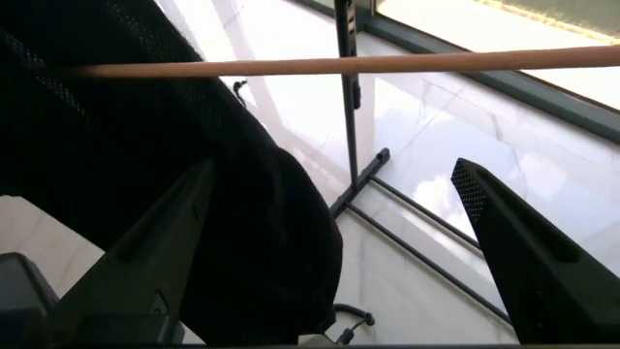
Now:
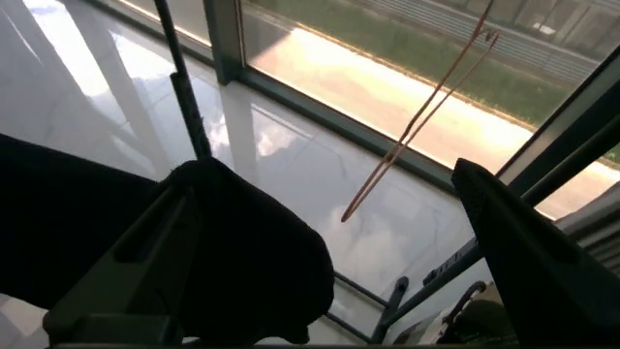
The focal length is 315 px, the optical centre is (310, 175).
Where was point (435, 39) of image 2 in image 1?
out of view
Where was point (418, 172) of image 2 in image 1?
[612, 134]
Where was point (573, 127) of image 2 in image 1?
out of view
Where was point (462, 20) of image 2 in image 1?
out of view
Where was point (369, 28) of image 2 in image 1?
out of view
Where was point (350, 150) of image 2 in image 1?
[506, 107]
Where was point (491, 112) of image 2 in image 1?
out of view
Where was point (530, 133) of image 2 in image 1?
out of view
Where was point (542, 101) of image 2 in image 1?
out of view
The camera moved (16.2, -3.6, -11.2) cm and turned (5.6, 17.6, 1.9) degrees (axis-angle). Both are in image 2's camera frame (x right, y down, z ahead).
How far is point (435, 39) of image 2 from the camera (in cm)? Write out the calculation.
In image 1: out of view, so can't triangulate
Depth by eye: about 111.9 cm
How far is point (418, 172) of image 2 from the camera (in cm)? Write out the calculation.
In image 1: (612, 134)
Lens distortion: small
With the camera's turn undone = (612, 134) rotated by (-5.6, -17.6, -1.9) degrees = (463, 164)
Parallax in x = 463 - 418 = 45 px
Pixels from centre = 463 - 310 = 153 px
Depth = (focal length * move right - pixels from centre * move ahead) / parallax = (315 * 16.2 - 153 * (-11.2)) / 45 = (5103 - (-1713.6)) / 45 = 6816.6 / 45 = 151.5 cm
